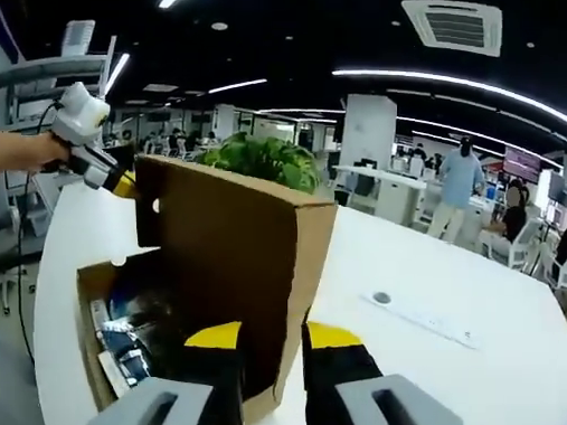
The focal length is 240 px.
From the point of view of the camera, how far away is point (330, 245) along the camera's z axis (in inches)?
26.10

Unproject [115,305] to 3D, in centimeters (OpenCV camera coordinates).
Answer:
(-24.5, 13.6, 26.2)

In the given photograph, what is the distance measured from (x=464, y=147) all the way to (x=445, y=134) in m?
4.13

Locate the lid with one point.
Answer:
(232, 258)

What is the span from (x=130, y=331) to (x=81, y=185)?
1.42m

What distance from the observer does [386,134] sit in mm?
5146

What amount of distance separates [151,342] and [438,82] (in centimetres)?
503.9

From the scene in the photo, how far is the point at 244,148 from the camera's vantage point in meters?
0.60

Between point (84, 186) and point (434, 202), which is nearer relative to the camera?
point (84, 186)

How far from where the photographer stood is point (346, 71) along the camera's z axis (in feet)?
12.35

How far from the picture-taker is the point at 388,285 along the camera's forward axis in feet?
1.59

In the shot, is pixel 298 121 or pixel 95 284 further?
pixel 298 121

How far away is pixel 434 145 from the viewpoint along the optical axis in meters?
5.24

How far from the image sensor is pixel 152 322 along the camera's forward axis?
0.796 feet

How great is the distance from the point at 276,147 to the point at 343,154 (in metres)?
5.33

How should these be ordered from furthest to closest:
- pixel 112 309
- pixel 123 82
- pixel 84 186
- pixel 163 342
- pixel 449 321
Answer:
pixel 123 82
pixel 84 186
pixel 449 321
pixel 112 309
pixel 163 342

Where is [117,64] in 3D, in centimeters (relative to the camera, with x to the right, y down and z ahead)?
(-316.9, -295.7, 306.1)

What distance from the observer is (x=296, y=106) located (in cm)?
565.8
